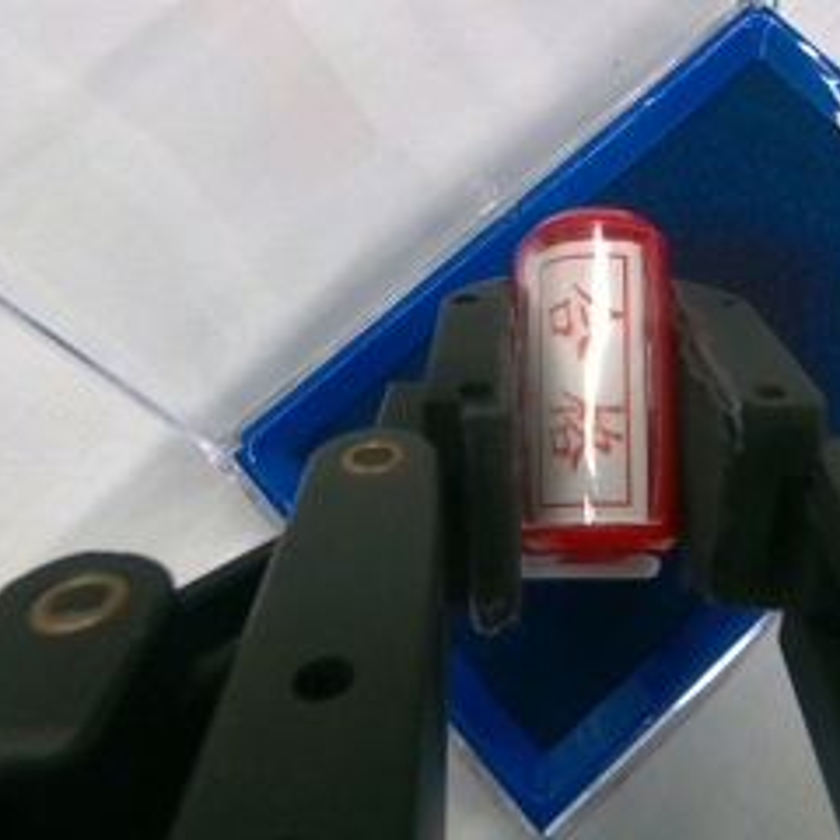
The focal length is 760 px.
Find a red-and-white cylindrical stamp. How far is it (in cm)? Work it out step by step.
Pixel: (593, 355)
Endpoints: (587, 211), (601, 561)
Span in the image = sqrt((601 - 587)**2 + (561 - 211)**2) = 350 px
Actual span ~ 4.7 cm
Depth = focal length * actual span / span in the image = 760 * 4.7 / 350 = 10.2 cm
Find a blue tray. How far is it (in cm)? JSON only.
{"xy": [817, 215], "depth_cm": 13.9}
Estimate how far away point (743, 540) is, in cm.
8.7
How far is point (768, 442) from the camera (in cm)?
8.2
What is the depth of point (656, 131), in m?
0.143
